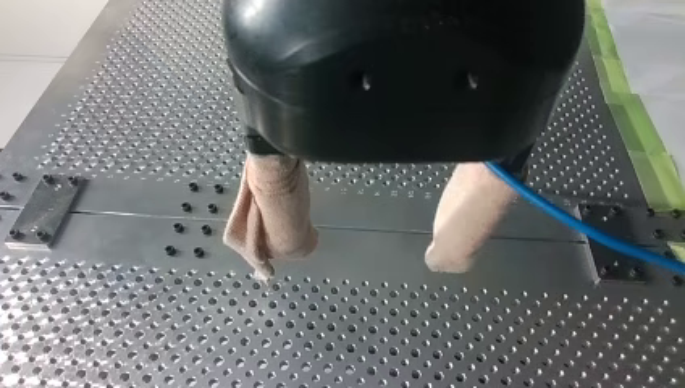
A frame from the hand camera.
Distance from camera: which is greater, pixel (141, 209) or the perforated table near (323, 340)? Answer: pixel (141, 209)
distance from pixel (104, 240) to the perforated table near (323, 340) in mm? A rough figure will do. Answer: 264
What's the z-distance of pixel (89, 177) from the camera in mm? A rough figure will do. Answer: 584
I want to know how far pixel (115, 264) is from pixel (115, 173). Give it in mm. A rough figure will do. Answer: 134
